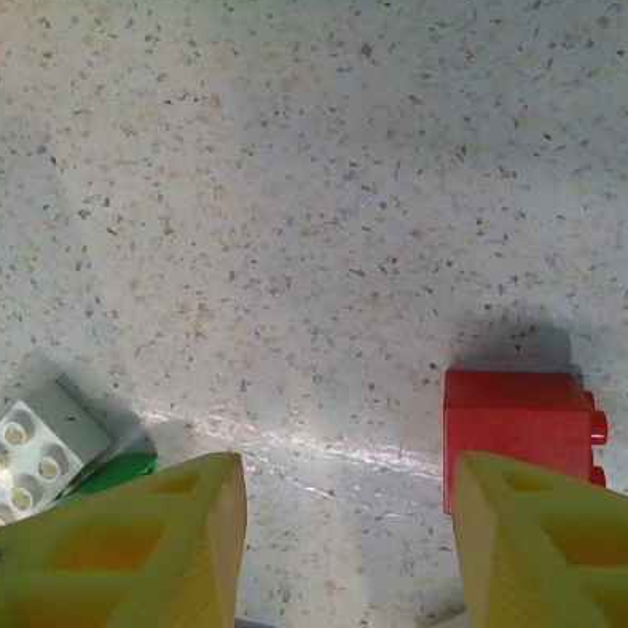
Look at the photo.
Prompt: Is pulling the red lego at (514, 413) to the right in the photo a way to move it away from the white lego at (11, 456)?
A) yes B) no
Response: A

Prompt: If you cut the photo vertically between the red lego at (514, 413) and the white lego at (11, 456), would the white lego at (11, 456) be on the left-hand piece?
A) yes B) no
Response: A

